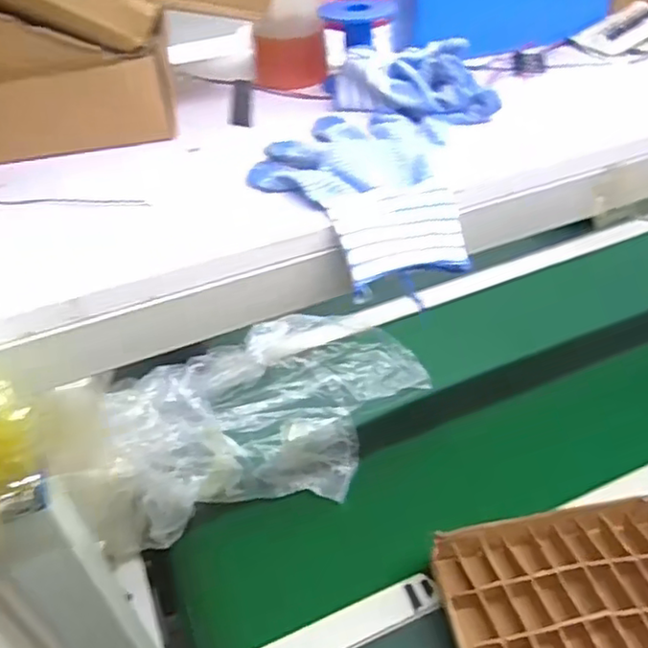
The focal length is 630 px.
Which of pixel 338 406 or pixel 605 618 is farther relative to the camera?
pixel 338 406

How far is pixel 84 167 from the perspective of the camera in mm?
454

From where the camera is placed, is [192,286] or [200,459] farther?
[200,459]

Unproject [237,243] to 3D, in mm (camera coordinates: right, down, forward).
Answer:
(-54, -51, 395)

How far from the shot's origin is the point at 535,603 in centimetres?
65.7

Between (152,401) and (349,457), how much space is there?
0.281 m

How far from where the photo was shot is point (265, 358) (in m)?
0.940

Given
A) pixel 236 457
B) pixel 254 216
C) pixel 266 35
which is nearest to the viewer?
pixel 254 216

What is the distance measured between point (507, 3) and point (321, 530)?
2.303ft

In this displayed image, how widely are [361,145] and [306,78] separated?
154 millimetres

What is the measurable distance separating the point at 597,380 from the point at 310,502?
0.592 m

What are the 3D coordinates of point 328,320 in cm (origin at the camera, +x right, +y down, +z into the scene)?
(0.7, -0.5, 96.8)

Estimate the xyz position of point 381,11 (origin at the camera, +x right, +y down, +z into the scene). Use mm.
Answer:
(48, -260, 525)

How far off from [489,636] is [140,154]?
0.560m

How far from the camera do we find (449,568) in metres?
0.694

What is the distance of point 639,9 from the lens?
1.953ft

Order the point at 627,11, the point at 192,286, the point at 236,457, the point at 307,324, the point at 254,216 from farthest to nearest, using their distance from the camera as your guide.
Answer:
the point at 307,324, the point at 236,457, the point at 627,11, the point at 254,216, the point at 192,286

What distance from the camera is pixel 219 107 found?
52.4 cm

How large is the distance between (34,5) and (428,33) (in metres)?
0.348

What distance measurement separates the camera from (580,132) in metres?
0.473

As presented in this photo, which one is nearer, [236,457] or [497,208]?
[497,208]

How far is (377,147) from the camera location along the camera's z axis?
1.399ft

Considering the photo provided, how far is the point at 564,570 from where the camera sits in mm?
678
